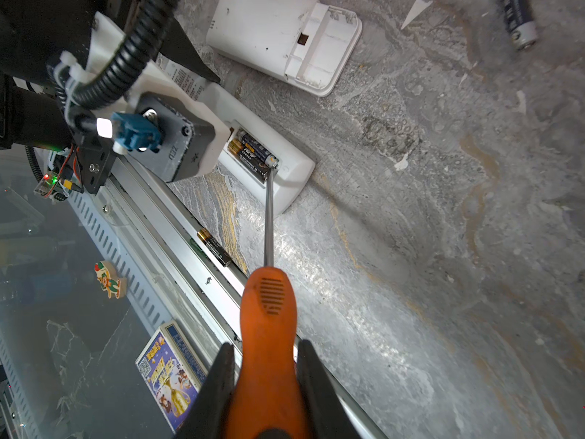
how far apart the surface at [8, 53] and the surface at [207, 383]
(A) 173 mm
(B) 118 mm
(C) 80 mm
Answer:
A
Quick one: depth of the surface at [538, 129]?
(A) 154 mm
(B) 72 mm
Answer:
A
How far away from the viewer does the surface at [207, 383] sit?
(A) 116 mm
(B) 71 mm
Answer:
B
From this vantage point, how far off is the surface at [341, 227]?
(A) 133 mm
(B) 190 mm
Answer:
B
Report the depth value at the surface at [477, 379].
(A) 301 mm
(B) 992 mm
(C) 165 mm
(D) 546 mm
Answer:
C
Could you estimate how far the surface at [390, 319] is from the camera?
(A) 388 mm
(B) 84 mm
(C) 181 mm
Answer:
C
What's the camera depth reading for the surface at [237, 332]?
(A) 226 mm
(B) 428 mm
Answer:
A
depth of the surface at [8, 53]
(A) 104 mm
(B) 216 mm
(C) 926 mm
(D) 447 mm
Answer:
A
